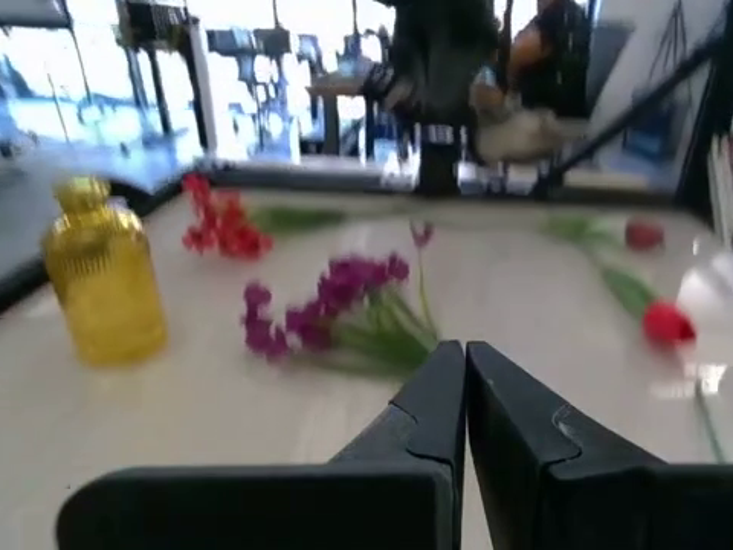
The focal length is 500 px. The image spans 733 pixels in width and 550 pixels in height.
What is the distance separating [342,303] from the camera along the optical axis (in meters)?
0.39

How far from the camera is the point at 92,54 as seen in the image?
373.4cm

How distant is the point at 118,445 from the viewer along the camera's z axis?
31.3cm

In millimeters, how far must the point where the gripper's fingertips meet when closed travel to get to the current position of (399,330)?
283

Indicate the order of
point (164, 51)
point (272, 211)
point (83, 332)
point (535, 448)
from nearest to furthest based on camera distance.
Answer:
point (535, 448) → point (83, 332) → point (272, 211) → point (164, 51)

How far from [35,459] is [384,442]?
321 mm

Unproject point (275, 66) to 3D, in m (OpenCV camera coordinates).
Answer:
(-0.642, -1.500, 3.645)

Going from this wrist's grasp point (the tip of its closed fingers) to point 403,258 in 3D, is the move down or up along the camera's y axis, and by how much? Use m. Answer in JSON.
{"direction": "up", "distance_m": 0.037}

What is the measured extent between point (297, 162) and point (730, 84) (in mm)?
630

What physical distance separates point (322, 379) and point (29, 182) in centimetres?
340.0

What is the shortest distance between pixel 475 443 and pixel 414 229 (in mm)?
532

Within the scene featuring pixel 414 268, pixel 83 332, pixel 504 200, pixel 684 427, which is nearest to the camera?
pixel 684 427

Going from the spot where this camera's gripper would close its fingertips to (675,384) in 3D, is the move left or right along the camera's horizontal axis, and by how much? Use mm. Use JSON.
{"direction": "right", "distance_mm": 212}

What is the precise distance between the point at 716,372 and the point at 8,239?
108.38 inches

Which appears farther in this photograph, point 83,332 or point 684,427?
point 83,332

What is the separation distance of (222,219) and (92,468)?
29.9cm

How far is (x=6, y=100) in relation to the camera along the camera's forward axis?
376.4 centimetres

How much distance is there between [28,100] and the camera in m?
3.82

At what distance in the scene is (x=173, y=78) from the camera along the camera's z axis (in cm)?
382.1

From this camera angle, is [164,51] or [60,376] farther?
[164,51]

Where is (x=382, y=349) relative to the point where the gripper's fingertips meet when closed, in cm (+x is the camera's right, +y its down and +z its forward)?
(-0.8, 3.6, 26.9)

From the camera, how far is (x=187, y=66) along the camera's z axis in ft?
11.75

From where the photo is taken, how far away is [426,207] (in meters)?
0.69

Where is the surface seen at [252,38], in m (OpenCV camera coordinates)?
(-0.786, -1.654, 3.563)

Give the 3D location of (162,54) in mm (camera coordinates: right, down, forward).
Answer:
(-1448, -1582, 3702)

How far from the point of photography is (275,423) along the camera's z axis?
1.070 feet

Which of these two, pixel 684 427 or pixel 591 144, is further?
pixel 591 144
